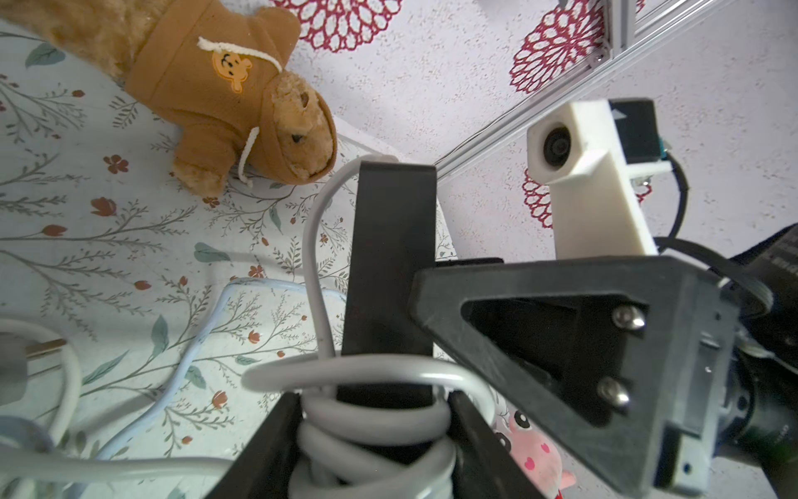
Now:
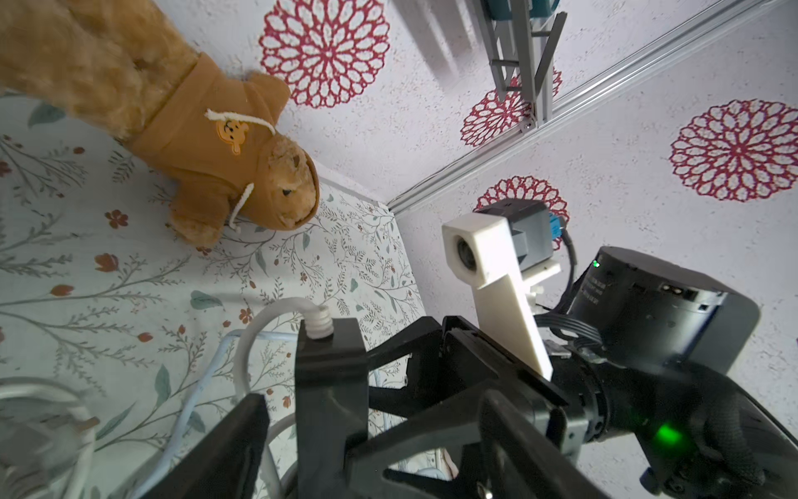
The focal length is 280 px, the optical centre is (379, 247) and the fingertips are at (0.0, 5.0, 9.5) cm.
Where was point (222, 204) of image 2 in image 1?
[225, 150]
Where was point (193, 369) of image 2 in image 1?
[194, 322]
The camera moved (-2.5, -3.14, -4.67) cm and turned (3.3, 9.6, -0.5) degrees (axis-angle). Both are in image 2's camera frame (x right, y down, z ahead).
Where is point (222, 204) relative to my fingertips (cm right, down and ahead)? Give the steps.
In image 1: (225, 150)
Lens distortion: small
Corrected for the turn = (225, 150) rotated by (-3.3, -9.6, 0.5) degrees = (162, 156)
Shift in x = 162 - 222 = -60 px
Pixels from centre = 162 - 379 = -217 px
Depth = (focal length · move right - pixels from centre · move ahead) / shift = (280 · (-2.5) - (-217) · (-4.67)) / (-60) = (-700 - 1013.39) / (-60) = -1713.39 / (-60) = 28.6 cm
Right of the camera ≈ -16.1 cm
Down from the camera ≈ -4.1 cm
From the fingertips = (right, down, depth) - fingertips = (-16.1, -4.1, 28.6) - (0.0, 5.0, 9.5) = (-16.1, -9.1, 19.1) cm
Is that point where the fingertips would close? no
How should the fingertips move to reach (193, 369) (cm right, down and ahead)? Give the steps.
In image 1: (194, 322)
Lens distortion: small
Corrected for the turn = (194, 322) rotated by (-3.3, -9.6, 0.5) degrees = (112, 350)
Shift in x = 112 - 193 = -81 px
Pixels from centre = 112 - 379 = -267 px
Depth = (focal length · move right - pixels from centre · move ahead) / shift = (280 · (-2.5) - (-267) · (-4.67)) / (-81) = (-700 - 1246.89) / (-81) = -1946.89 / (-81) = 24.0 cm
Right of the camera ≈ -15.9 cm
Down from the camera ≈ 9.8 cm
From the fingertips = (right, down, depth) - fingertips = (-15.9, 9.8, 24.0) - (0.0, 5.0, 9.5) = (-15.9, 4.8, 14.5) cm
Is that point where the fingertips would close? no
